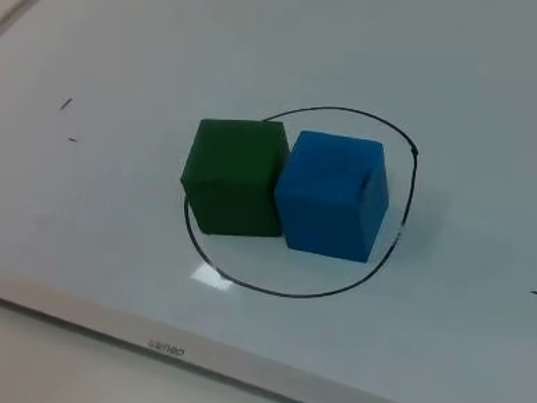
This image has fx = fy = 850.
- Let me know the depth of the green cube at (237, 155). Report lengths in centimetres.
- That's 48 centimetres.
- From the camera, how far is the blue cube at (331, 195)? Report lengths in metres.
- I'd estimate 0.45 metres.
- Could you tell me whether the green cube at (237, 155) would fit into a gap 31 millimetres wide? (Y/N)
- N
